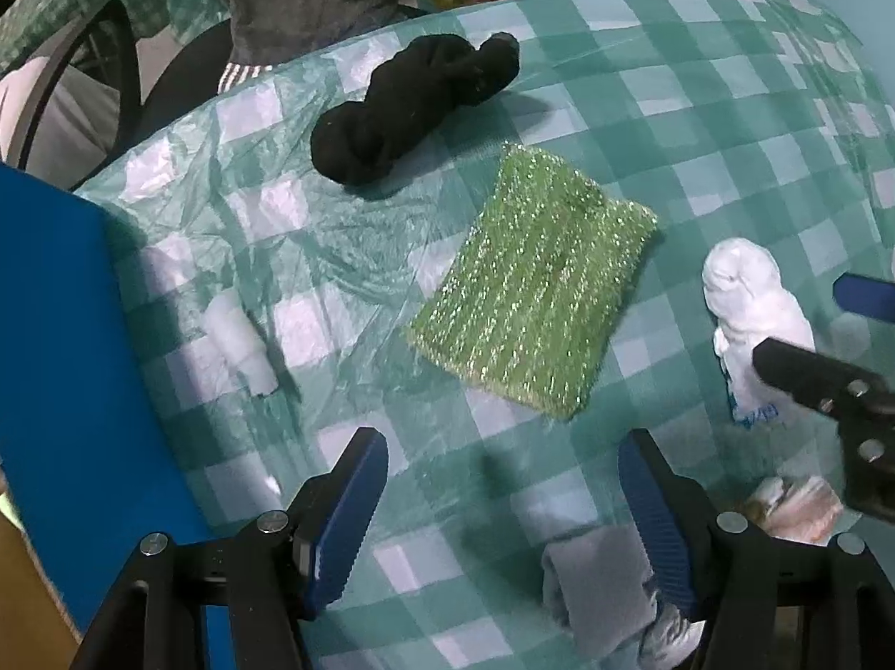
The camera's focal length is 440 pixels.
Please say whether the glittery green sponge cloth at pixel (521,317) is narrow enough for gripper fingers that open to 3 cm. Answer: No
Given that the black cloth at pixel (358,140) won't move, must the glittery green sponge cloth at pixel (521,317) go left or right to reach it? Answer: Left
To put the glittery green sponge cloth at pixel (521,317) at the black cloth at pixel (358,140), which way in the frame must it move? Answer with up or down. Answer: Up
